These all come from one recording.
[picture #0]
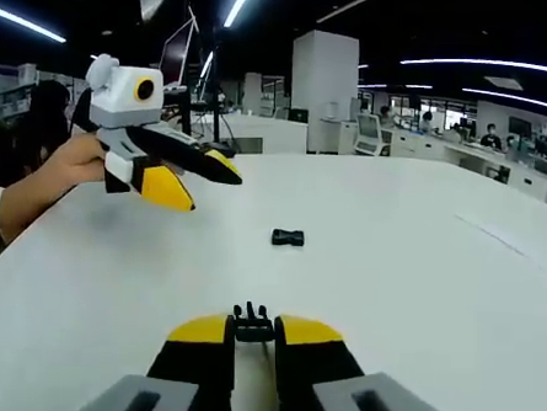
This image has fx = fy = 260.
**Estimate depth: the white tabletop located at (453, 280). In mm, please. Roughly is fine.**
177 mm.

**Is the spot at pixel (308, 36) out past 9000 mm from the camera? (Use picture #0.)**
No.

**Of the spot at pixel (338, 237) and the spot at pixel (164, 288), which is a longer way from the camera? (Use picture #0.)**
The spot at pixel (338, 237).

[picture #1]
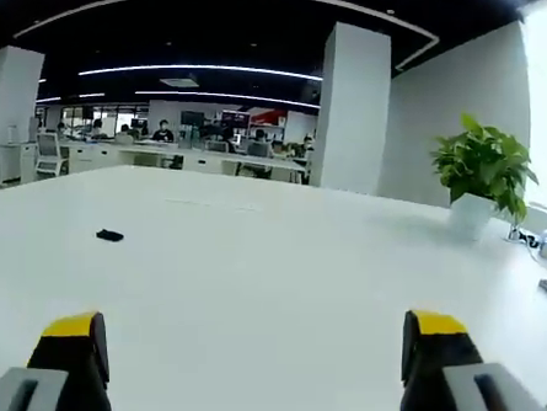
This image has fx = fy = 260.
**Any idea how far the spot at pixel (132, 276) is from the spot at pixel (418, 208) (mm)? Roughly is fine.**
1116 mm.

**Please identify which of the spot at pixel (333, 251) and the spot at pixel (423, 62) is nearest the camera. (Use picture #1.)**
The spot at pixel (333, 251).

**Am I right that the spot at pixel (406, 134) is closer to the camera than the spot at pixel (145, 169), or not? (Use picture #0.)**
No.

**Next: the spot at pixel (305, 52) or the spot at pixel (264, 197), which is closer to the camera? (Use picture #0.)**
The spot at pixel (264, 197).

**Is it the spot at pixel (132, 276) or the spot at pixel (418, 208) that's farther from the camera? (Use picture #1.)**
The spot at pixel (418, 208).

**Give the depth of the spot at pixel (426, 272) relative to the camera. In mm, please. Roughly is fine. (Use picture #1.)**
369 mm.

